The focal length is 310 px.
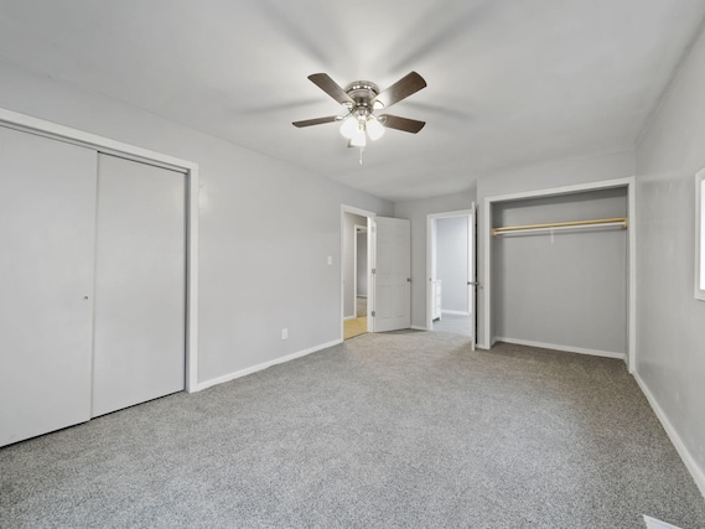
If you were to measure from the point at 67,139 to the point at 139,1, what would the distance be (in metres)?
1.25

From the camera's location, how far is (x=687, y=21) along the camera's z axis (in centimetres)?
159

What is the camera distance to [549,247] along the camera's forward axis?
14.0ft

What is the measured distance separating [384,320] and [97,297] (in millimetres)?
4000

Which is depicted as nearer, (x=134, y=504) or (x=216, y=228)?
(x=134, y=504)

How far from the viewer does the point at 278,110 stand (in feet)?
8.12

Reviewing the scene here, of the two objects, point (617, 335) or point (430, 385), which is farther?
point (617, 335)

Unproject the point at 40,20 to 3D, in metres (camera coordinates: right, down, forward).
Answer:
(-1.63, -1.27, 1.58)

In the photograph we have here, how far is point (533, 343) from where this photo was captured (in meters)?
4.41

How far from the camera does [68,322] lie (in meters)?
2.14

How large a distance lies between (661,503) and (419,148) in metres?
3.07

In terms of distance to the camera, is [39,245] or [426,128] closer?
[39,245]

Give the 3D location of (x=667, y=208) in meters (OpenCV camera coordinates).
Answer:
(2.28, -0.40, 2.26)

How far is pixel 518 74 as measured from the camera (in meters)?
2.02

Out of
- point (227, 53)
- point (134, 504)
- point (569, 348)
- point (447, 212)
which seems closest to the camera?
point (134, 504)

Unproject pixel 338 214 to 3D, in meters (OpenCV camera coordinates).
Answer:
(-0.21, -0.73, 4.52)

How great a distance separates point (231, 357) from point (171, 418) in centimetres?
83

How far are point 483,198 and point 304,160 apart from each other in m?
2.49

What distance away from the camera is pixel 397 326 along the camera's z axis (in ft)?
18.1

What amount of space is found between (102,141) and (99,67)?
1.73 ft

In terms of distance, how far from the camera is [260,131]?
286cm

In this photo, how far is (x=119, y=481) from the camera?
1.63 metres

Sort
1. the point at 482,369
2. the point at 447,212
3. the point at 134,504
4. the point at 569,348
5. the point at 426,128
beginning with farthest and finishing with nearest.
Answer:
the point at 447,212 > the point at 569,348 > the point at 482,369 > the point at 426,128 > the point at 134,504
